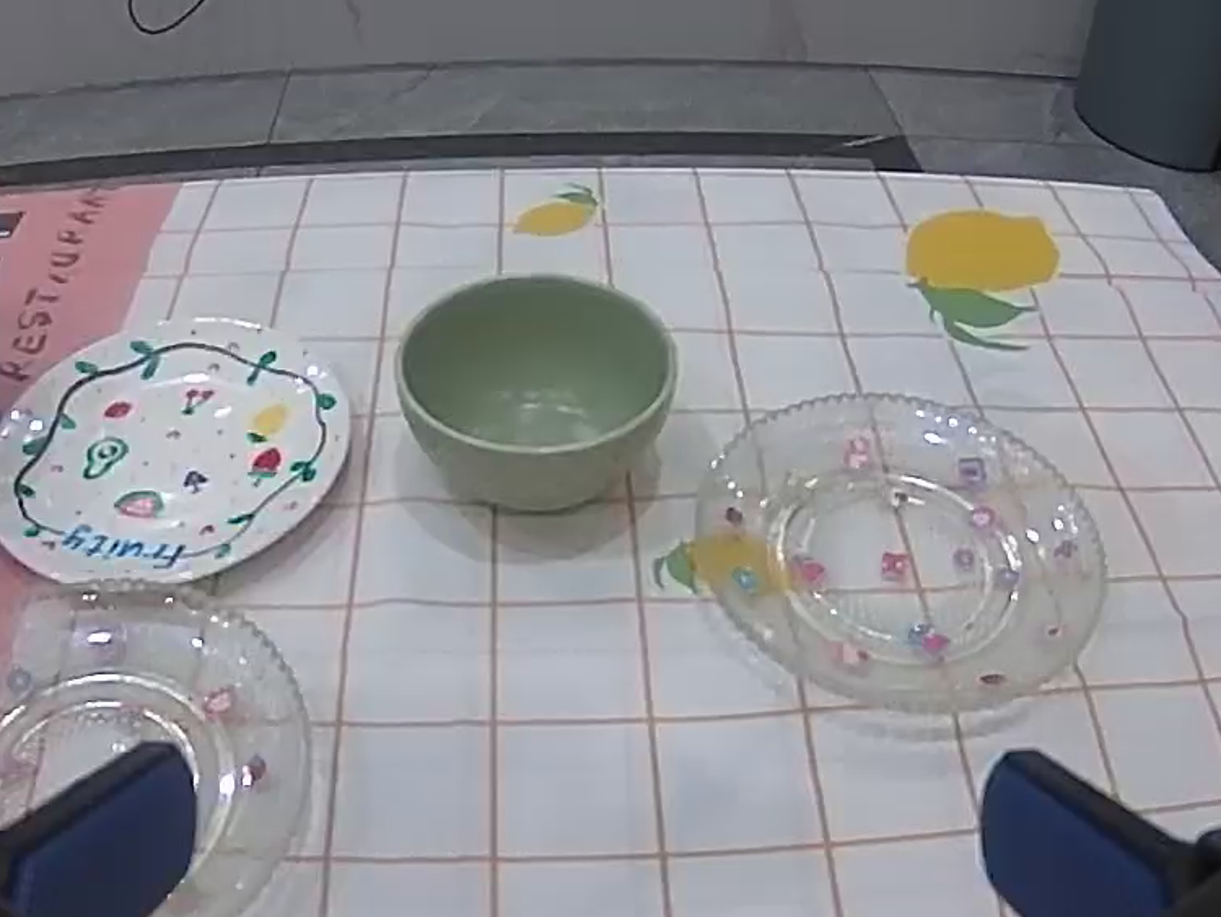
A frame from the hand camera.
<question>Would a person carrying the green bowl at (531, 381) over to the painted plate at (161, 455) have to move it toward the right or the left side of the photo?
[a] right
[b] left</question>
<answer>[b]</answer>
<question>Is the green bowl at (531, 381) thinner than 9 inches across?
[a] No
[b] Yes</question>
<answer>[b]</answer>
